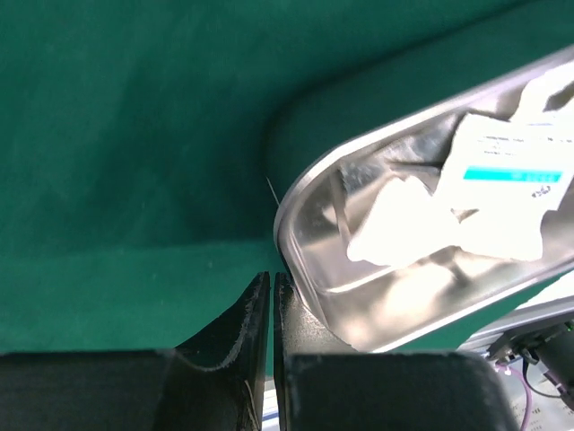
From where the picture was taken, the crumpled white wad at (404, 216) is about 17.6 centimeters away.
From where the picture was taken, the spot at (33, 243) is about 12.8 centimeters away.
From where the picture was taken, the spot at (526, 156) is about 17.4 centimeters away.
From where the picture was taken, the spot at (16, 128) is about 10.1 centimeters away.
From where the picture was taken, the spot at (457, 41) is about 11.9 centimeters away.
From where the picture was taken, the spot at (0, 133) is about 10.0 centimeters away.
